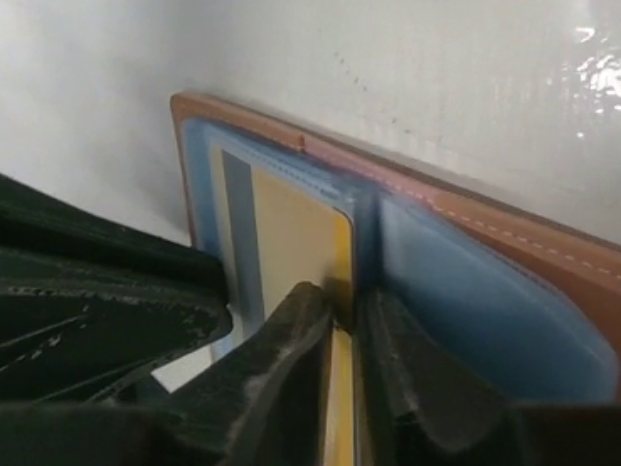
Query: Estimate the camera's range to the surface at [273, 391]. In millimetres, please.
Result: 82
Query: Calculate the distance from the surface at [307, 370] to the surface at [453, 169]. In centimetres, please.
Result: 4.9
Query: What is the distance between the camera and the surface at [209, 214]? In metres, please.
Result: 0.193
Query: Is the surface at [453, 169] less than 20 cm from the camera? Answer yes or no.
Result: yes
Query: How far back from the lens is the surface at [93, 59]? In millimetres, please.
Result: 238
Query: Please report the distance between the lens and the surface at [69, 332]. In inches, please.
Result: 6.7
